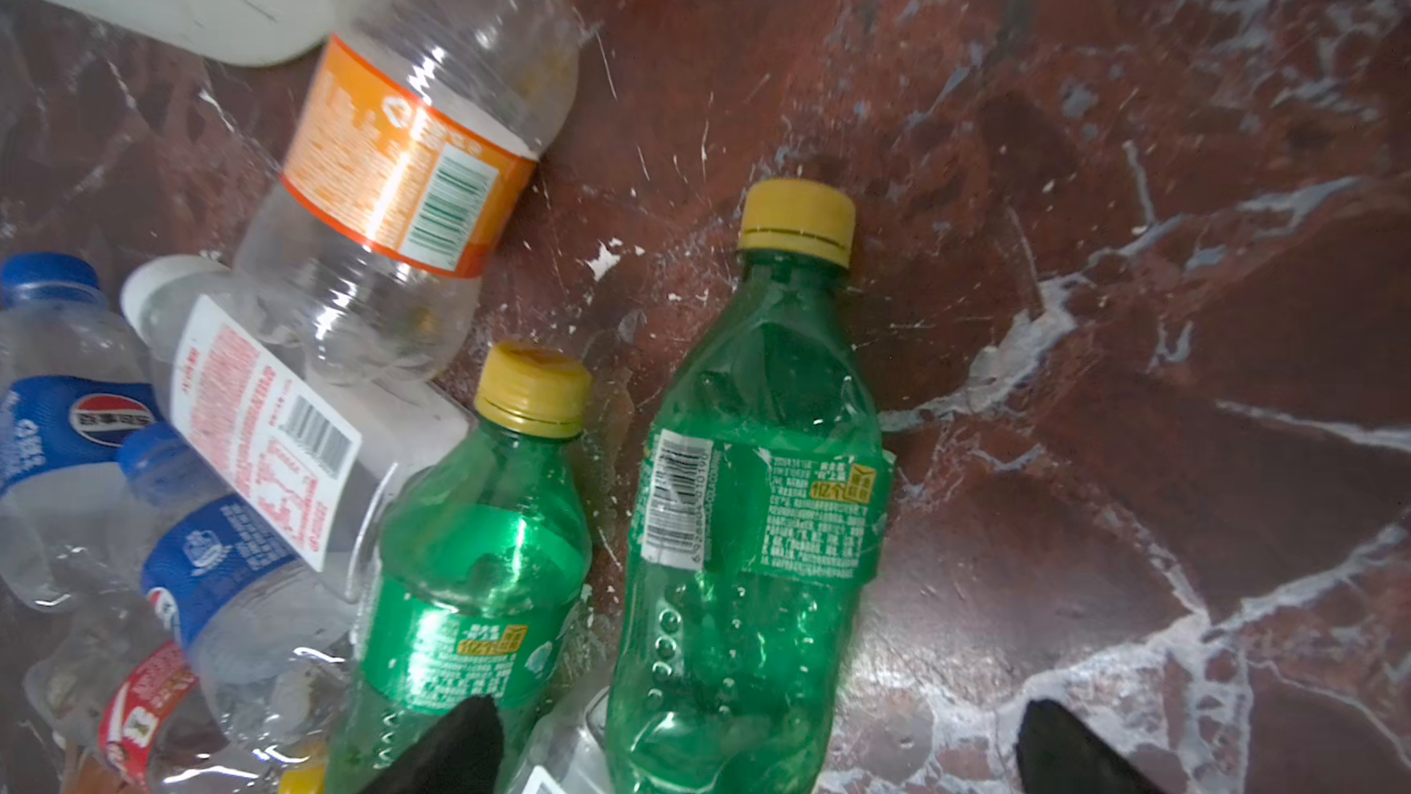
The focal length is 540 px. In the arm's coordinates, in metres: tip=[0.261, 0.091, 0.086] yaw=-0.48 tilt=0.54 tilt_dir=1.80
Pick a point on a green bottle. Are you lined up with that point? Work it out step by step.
Green bottle: at (742, 528)
Where the gripper would land: (811, 614)
Gap right in the picture ≈ -0.017 m
Gap up in the picture ≈ 0.019 m
Picture right, in the arm's axes = (cos(yaw), sin(yaw)) = (cos(-0.48), sin(-0.48)) = (0.887, -0.462)
Picture up, in the arm's axes = (-sin(yaw), cos(yaw)) = (0.462, 0.887)
Move = gap right × picture right + gap up × picture up = -0.017 × (0.887, -0.462) + 0.019 × (0.462, 0.887) = (-0.006, 0.025) m
Target = tip + move = (0.261, 0.091) + (-0.006, 0.025) = (0.255, 0.116) m
Length of the move = √((-0.006)² + 0.025²) = 0.026 m
Lined up (within 0.02 m)? 0.026 ≥ 0.02, so no
